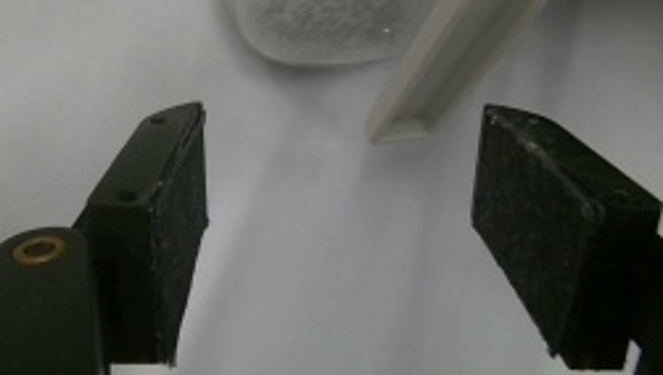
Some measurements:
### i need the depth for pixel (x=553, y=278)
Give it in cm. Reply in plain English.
Along the camera's viewing axis, pixel (x=553, y=278) is 8.5 centimeters out.

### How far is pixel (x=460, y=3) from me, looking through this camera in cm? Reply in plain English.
The distance from the camera to pixel (x=460, y=3) is 12.9 centimeters.

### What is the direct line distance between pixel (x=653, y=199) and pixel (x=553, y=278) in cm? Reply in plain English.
Measured point to point, pixel (x=653, y=199) and pixel (x=553, y=278) are 1.7 centimeters apart.

